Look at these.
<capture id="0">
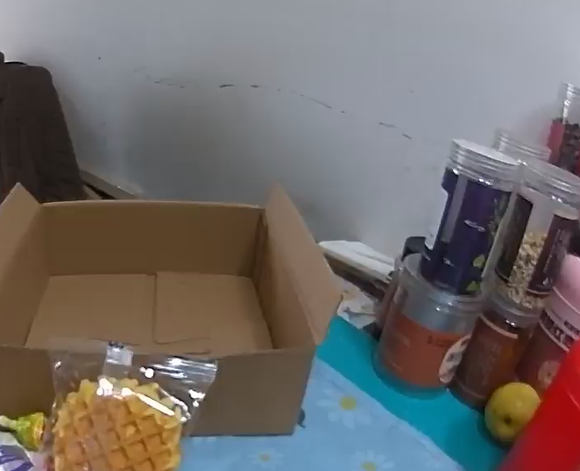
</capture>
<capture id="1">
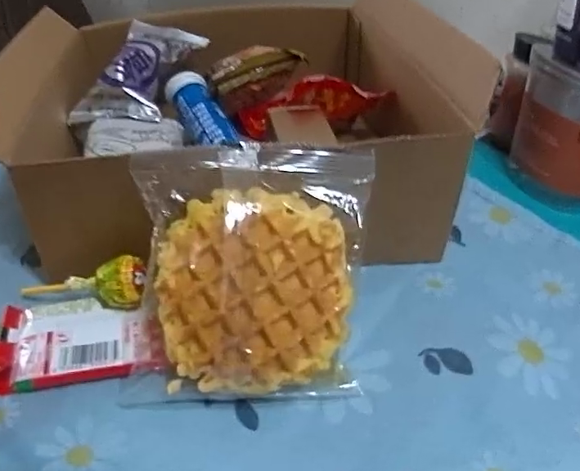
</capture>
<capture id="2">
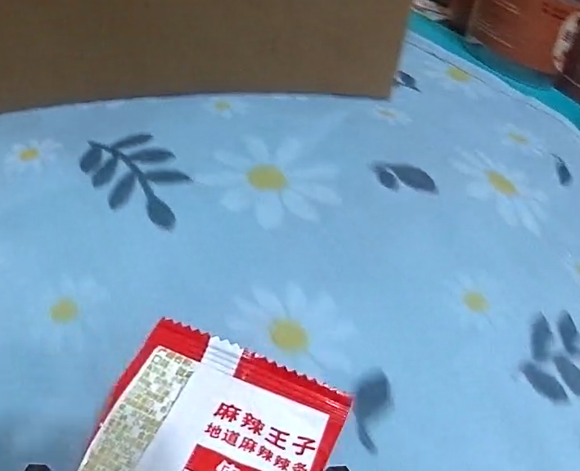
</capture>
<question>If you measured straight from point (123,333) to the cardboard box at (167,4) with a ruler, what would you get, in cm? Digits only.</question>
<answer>14.1</answer>
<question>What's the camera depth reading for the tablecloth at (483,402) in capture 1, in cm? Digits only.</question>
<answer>21.3</answer>
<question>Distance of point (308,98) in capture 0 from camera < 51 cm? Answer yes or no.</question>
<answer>no</answer>
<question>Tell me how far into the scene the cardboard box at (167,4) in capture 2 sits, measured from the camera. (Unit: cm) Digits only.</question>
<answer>19.5</answer>
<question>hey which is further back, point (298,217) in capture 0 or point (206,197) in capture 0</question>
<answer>point (206,197) in capture 0</answer>
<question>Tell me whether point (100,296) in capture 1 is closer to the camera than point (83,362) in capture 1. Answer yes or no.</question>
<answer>no</answer>
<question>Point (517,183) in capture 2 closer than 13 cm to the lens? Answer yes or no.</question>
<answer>no</answer>
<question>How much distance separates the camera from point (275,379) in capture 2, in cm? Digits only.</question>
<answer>12.3</answer>
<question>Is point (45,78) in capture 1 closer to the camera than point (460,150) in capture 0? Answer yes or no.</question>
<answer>yes</answer>
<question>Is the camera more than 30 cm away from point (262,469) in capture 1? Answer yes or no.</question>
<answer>no</answer>
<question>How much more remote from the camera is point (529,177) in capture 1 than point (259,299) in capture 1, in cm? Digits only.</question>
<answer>16.3</answer>
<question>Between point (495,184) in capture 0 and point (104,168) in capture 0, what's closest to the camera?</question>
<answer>point (495,184) in capture 0</answer>
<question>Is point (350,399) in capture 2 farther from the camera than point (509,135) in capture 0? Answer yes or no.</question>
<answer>no</answer>
